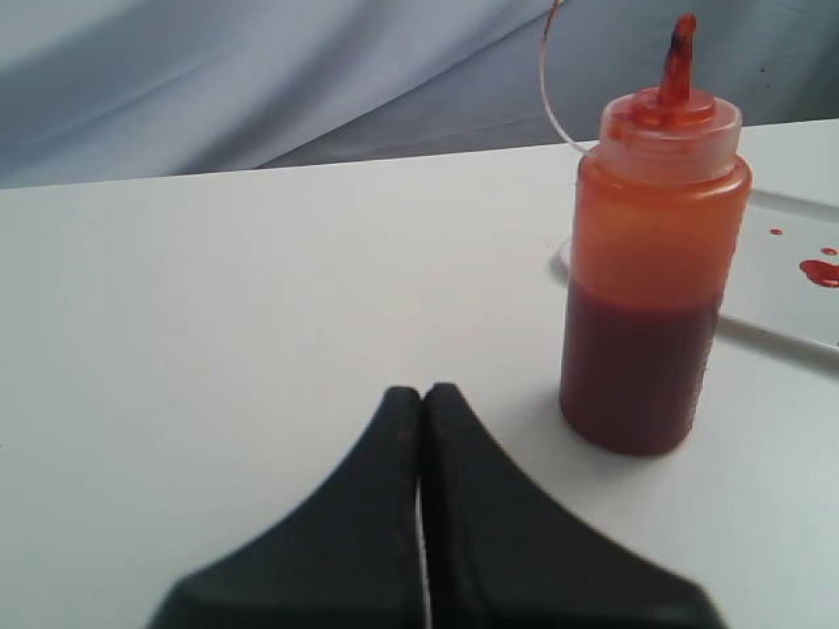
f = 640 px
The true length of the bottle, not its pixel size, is 19.4 centimetres.
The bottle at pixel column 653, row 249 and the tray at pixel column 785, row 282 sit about 25.3 centimetres from each other.
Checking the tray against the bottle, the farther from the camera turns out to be the tray.
